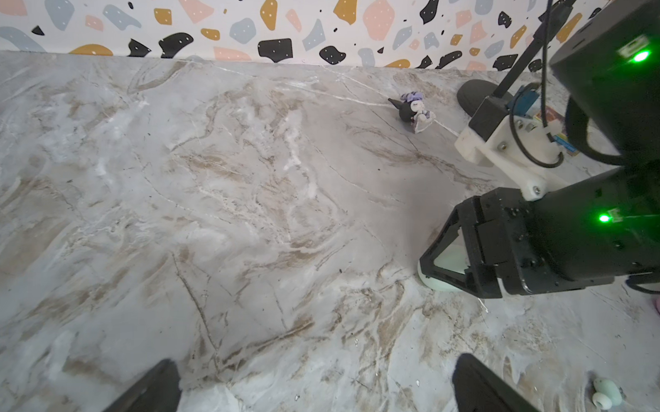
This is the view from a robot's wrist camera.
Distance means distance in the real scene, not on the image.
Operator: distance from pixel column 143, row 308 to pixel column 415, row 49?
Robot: 57.4 cm
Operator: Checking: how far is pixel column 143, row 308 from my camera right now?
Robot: 21.5 cm
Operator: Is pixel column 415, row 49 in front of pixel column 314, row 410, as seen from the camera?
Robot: No
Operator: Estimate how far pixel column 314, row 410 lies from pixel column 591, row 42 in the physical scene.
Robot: 25.5 cm
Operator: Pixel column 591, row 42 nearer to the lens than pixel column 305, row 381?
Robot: Yes
